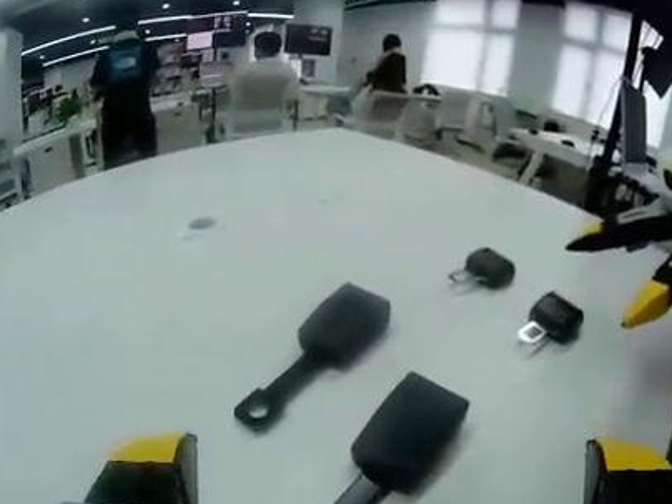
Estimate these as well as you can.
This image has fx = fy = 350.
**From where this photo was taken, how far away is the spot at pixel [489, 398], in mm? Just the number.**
244

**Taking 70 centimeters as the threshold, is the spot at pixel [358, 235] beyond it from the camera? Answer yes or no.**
no

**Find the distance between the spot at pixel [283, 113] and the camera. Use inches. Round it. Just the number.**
108

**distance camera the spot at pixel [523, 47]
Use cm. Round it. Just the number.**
369

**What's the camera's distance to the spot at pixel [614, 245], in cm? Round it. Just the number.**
27

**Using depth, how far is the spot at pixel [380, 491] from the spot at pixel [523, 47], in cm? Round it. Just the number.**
516

